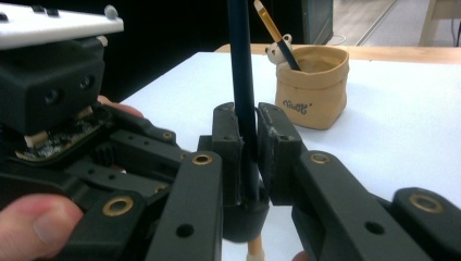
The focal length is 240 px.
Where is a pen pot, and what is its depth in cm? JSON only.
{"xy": [311, 98], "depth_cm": 25.5}
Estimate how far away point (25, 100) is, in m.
0.100
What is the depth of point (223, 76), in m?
0.461
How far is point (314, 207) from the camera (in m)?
0.063
